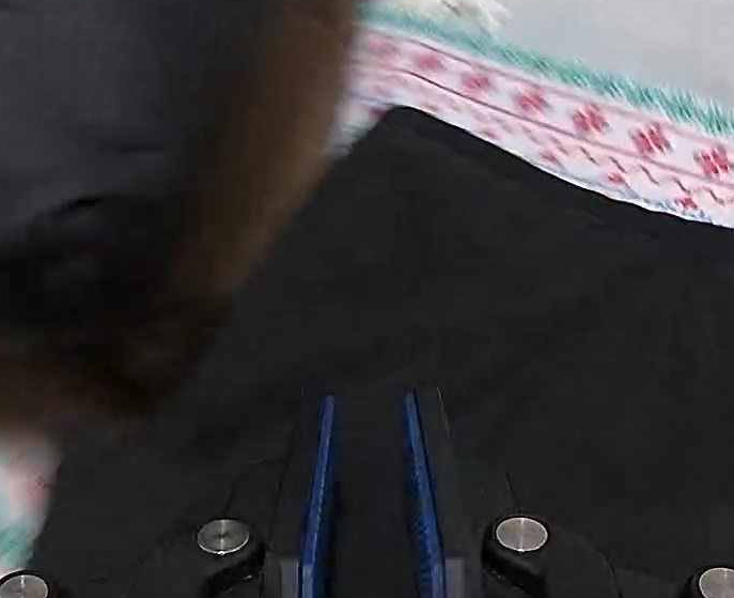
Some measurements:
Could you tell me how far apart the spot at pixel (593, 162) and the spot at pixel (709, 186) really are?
~5 cm

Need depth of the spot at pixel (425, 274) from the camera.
~17 cm

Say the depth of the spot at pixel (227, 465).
~15 cm

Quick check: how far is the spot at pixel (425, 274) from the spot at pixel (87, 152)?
~9 cm

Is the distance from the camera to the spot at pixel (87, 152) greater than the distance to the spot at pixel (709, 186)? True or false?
false

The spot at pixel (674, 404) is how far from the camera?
~14 cm

